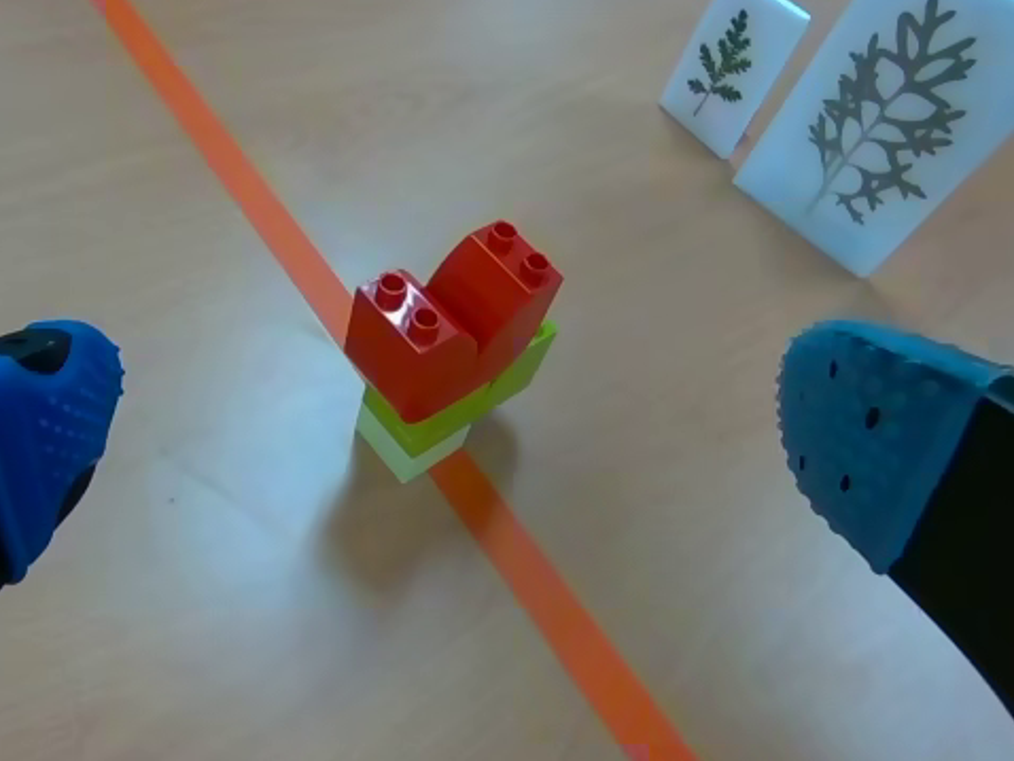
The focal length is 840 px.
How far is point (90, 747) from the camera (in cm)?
25.2
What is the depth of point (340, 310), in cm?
36.5
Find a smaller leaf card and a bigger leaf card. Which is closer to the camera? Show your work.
Smaller leaf card: pixel (739, 58), depth ≈ 46.0 cm
Bigger leaf card: pixel (887, 102), depth ≈ 39.6 cm
Depths: 39.6 < 46.0
Closer: bigger leaf card
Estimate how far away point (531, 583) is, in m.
0.303
